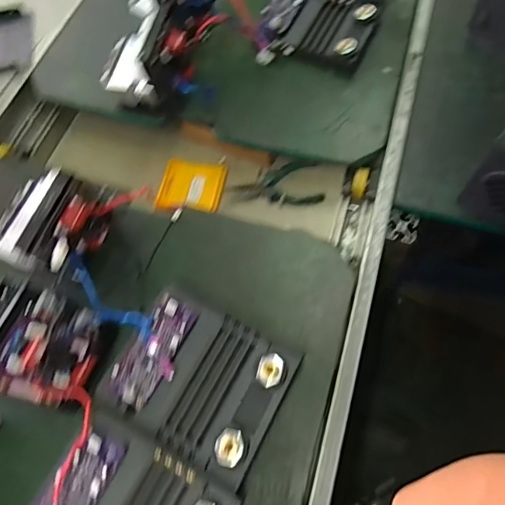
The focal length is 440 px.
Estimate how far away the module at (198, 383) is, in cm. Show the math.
Edge pixels: (244, 324), (153, 504)
Real size: about 22.3 cm
Size in the image = sqrt((244 - 153)^2 + (504 - 324)^2) = 202 px
Distance = focal length * real size / size in the image = 440 * 22.3 / 202 = 48.6 cm
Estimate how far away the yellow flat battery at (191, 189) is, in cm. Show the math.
Edge pixels: (159, 186), (224, 186)
Real size: about 10.6 cm
Size in the image = 224 - 159 = 65 px
Distance = focal length * real size / size in the image = 440 * 10.6 / 65 = 71.8 cm
